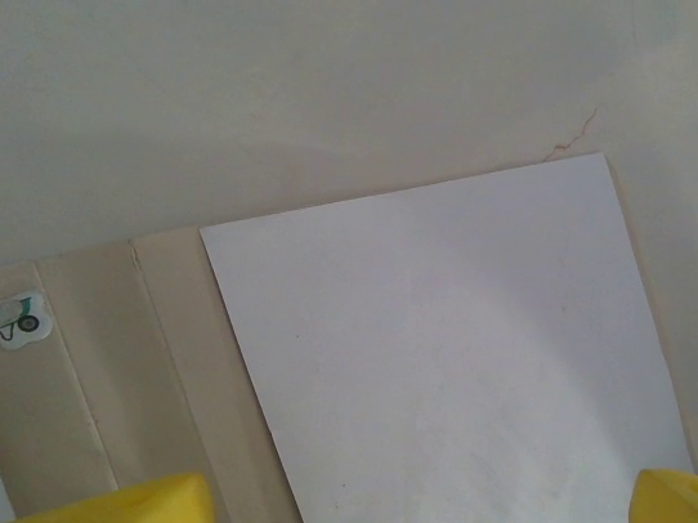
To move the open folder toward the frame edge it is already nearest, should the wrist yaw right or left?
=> right
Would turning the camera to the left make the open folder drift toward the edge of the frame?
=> no
